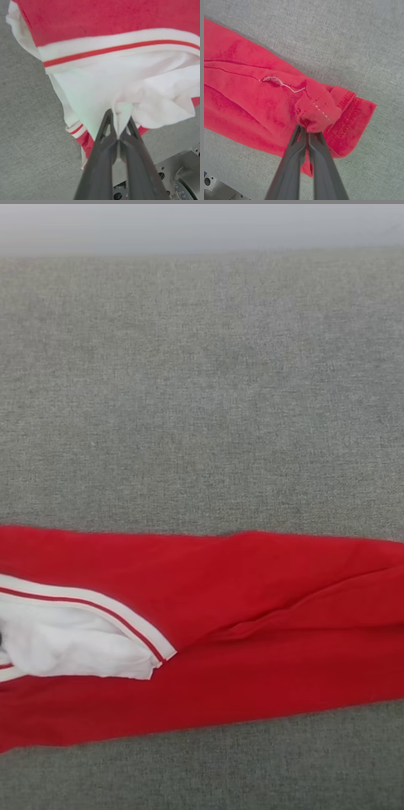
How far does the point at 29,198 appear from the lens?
8.06 inches

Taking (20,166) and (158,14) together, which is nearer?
(158,14)

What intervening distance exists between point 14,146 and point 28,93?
60 mm

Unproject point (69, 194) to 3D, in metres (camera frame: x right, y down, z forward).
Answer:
(-0.036, 0.111, 0.208)

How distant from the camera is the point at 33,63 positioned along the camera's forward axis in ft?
0.50

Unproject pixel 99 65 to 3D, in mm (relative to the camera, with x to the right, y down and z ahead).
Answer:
(0, -29, 141)

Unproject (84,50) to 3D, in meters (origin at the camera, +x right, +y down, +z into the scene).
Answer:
(-0.013, -0.041, 0.137)

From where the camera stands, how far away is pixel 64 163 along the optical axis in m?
0.19

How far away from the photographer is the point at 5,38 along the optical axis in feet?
0.47

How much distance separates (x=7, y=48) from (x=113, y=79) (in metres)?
0.09

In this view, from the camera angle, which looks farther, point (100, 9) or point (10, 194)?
point (10, 194)

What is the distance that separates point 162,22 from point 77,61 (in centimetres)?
8.4

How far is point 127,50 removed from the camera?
0.14 meters

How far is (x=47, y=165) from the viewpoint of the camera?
19.3 cm

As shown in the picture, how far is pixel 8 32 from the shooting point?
0.14 meters

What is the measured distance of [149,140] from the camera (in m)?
0.20

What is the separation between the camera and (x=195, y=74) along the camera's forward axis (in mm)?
149

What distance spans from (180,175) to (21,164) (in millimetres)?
399

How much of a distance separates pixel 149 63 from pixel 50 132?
11.8 cm
